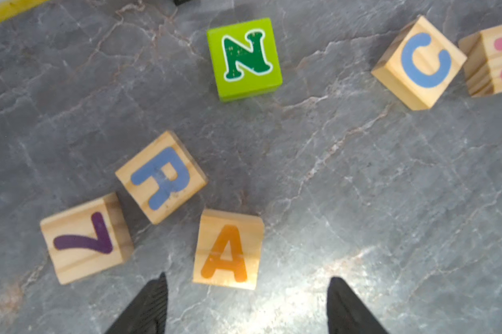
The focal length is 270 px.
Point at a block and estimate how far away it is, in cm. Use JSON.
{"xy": [417, 67], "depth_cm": 12.6}
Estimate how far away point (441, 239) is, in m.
0.142
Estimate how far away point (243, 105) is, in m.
0.136
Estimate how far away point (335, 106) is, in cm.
13.8
